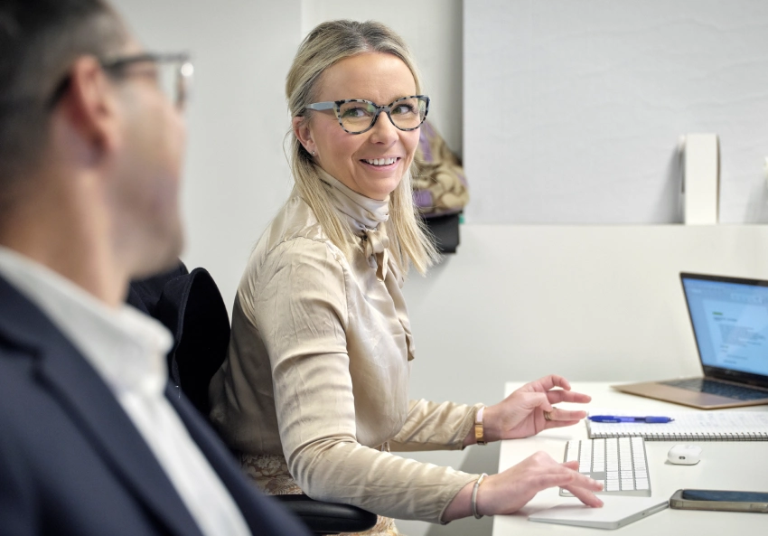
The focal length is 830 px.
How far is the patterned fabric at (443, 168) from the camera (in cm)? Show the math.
Opposite edges: (427, 120), (445, 214)
Actual span parallel to the image plane ≈ 28.2 cm
Span in pixels = √((445 − 427)² + (214 − 120)²) = 96 px
Distance from the camera = focal length × actual span / span in pixels = 830 × 28.2 / 96 = 243.8 cm
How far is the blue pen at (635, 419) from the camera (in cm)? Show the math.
Opposite edges: (588, 418), (673, 419)
Actual span parallel to the image plane ≈ 17.6 cm
Span in pixels = √((673 − 588)² + (419 − 418)²) = 85 px
Distance from the camera = focal length × actual span / span in pixels = 830 × 17.6 / 85 = 171.9 cm
